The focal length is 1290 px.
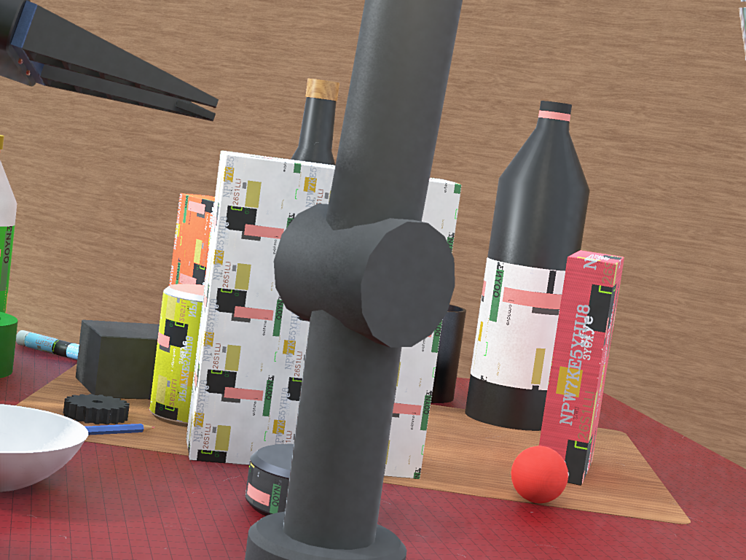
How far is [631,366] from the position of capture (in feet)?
14.21

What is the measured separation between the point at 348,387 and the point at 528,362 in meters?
0.56

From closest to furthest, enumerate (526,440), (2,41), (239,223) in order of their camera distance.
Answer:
(2,41)
(239,223)
(526,440)

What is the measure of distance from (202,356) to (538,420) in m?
0.40

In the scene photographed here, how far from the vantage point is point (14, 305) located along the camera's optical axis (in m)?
5.75

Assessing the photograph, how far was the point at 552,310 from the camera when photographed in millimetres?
1215

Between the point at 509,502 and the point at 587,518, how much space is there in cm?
5.9

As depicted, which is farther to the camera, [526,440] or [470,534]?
[526,440]

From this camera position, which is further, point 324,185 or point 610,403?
point 610,403

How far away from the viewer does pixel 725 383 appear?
4.17 metres

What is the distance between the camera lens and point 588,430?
1037mm

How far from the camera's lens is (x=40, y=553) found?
728mm

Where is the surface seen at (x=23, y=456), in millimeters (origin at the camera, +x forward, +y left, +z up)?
(798, 217, -110)

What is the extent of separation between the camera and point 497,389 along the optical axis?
1.22 m

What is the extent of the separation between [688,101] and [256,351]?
11.463ft

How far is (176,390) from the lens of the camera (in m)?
1.05

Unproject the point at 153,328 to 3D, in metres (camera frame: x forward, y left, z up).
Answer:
(1.184, 0.202, -0.045)
